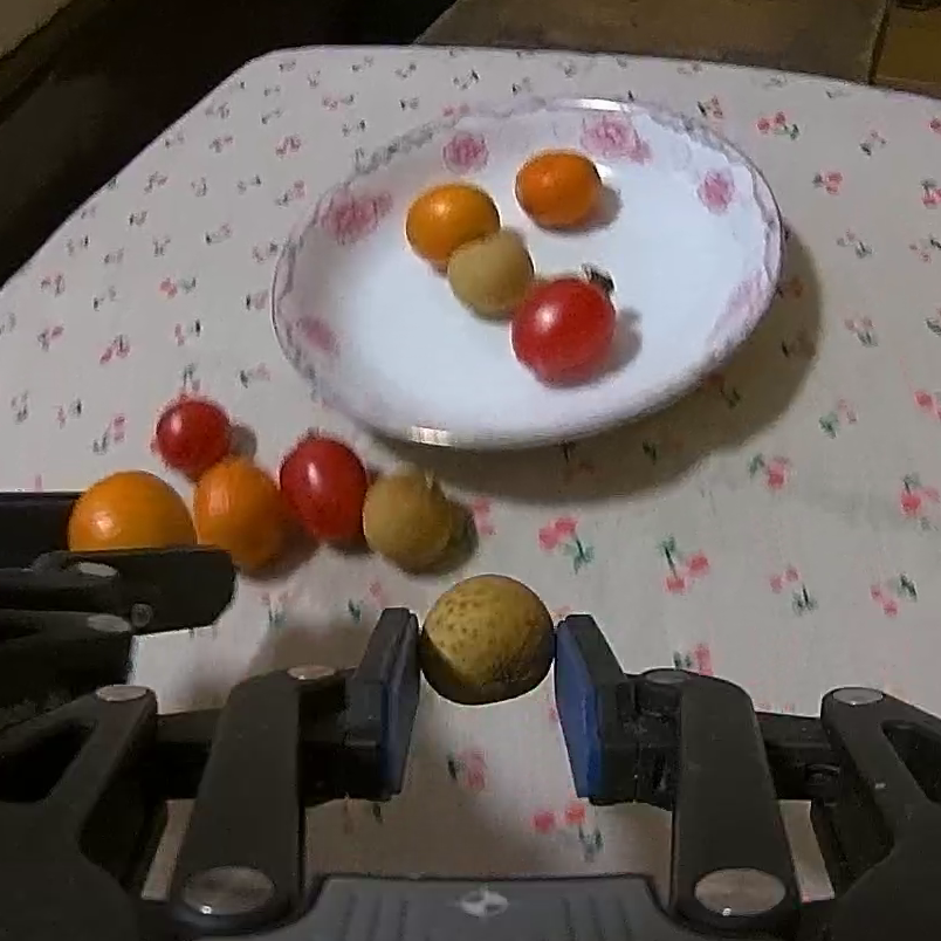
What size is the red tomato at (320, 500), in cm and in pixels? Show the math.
Physical size ~ 3.3 cm
Endpoints: (315, 538), (330, 438)
Size in the image = sqrt((330 - 315)**2 + (538 - 438)**2) = 101 px
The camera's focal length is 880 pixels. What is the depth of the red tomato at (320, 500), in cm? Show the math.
Distance from the camera = focal length * physical size / size in the image = 880 * 3.3 / 101 = 28.8 cm
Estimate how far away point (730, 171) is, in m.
0.315
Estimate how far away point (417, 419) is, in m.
0.292
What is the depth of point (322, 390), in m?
0.282
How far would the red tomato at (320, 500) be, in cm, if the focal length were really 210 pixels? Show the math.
Distance from the camera = focal length * physical size / size in the image = 210 * 3.3 / 101 = 6.9 cm
